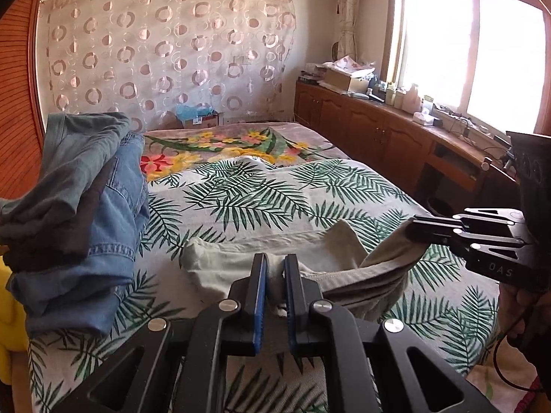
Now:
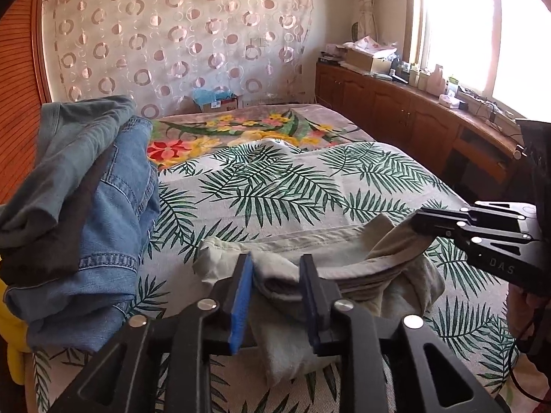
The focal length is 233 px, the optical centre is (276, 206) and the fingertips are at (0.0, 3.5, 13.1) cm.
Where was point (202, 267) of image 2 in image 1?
[189, 259]
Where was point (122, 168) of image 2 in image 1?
[122, 175]
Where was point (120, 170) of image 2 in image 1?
[121, 178]
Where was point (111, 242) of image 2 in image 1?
[115, 235]
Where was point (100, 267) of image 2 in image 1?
[105, 254]
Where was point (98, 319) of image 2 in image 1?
[98, 301]
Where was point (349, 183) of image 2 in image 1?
[316, 195]
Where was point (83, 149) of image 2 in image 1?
[95, 157]
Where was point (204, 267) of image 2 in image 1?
[190, 259]
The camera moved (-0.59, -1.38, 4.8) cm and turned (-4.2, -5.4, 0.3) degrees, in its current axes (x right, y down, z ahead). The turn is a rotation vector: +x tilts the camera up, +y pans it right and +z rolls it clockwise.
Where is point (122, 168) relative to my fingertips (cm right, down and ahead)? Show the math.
Same point in image 1: (122, 175)
Lens distortion: too large to triangulate
Depth by eye ≈ 18.8 cm
Right of the camera ≈ -14.9 cm
Down from the camera ≈ -3.7 cm
Offset = (right, down, depth) - fingertips = (-14.9, -3.7, 18.8) - (0.0, 3.5, 13.1) = (-14.9, -7.2, 5.7) cm
Between the fingers? no
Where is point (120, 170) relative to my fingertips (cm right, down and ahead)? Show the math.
Same point in image 1: (121, 178)
Lens distortion: too large to triangulate
Depth by eye ≈ 18.5 cm
Right of the camera ≈ -14.9 cm
Down from the camera ≈ -3.4 cm
Offset = (right, down, depth) - fingertips = (-14.9, -3.4, 18.5) - (0.0, 3.5, 13.1) = (-14.9, -6.9, 5.4) cm
Between the fingers? no
